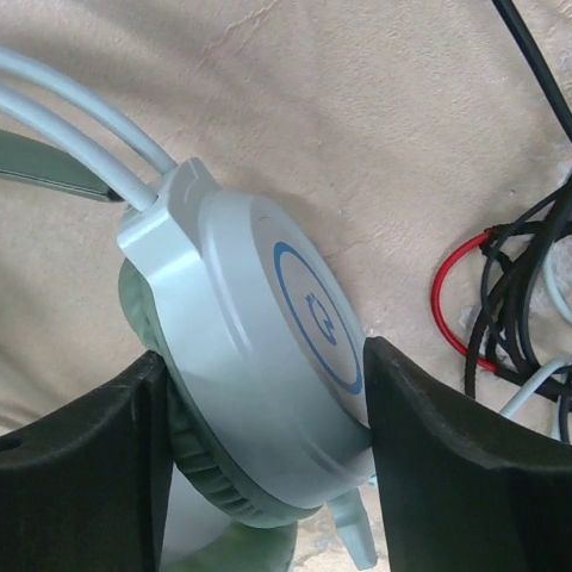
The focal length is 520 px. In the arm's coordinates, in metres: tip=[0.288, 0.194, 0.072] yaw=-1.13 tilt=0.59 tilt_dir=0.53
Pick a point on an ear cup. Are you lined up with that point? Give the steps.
Ear cup: pixel (205, 464)
Spot straight below the gripper: (274, 347)
Error right in the picture ≈ -0.014 m
Error up in the picture ≈ -0.015 m
Picture right, in the arm's axes = (cos(yaw), sin(yaw)) = (cos(-1.13), sin(-1.13)) = (0.427, -0.904)
Picture up, in the arm's axes = (-sin(yaw), cos(yaw)) = (0.904, 0.427)
Move = error right · picture right + error up · picture up = -0.014 · (0.427, -0.904) + (-0.015) · (0.904, 0.427) = (-0.020, 0.006) m
New position = tip + move = (0.288, 0.194) + (-0.020, 0.006) = (0.268, 0.200) m
Length of the move = √((-0.020)² + 0.006²) = 0.021 m
Lined up (within 0.02 m)? 0.021 ≥ 0.02, so no
